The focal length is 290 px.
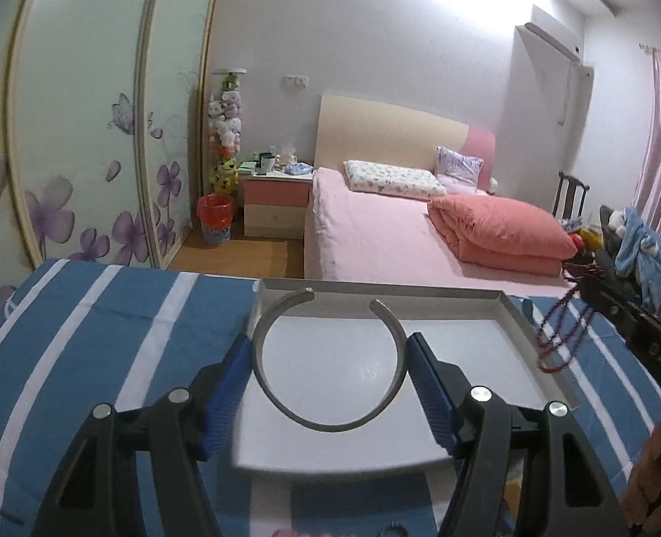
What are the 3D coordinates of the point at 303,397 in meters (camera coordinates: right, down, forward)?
(-0.023, 0.110, 0.226)

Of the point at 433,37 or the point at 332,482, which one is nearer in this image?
the point at 332,482

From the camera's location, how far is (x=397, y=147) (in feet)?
6.40

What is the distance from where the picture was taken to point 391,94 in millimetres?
1800

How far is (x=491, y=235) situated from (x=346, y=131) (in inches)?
51.57

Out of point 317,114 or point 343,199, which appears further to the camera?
point 317,114

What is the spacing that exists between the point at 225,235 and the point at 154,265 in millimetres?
549

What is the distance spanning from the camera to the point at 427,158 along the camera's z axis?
6.558 feet

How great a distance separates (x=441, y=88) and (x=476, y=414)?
2.38m

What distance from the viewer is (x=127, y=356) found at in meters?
0.22

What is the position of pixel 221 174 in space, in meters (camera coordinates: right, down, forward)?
(-0.762, -0.657, 1.816)

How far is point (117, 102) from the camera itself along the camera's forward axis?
804mm

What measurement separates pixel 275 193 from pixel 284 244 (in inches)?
13.98

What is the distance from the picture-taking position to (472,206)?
1151 millimetres

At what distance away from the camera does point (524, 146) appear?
2013 mm

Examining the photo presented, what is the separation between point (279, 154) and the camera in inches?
76.32

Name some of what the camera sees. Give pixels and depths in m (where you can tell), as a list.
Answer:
- open grey metal bangle (327, 360)
- shallow white cardboard tray (471, 351): 0.292 m
